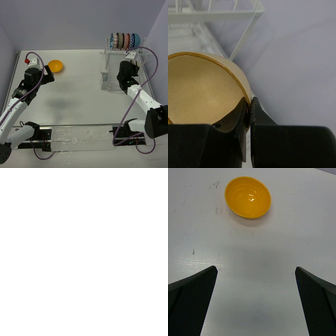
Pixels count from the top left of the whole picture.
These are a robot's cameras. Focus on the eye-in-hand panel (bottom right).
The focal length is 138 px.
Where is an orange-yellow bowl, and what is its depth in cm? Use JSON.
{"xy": [248, 196], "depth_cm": 40.0}
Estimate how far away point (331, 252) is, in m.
0.452
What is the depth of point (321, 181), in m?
0.509
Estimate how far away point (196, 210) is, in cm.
36.9
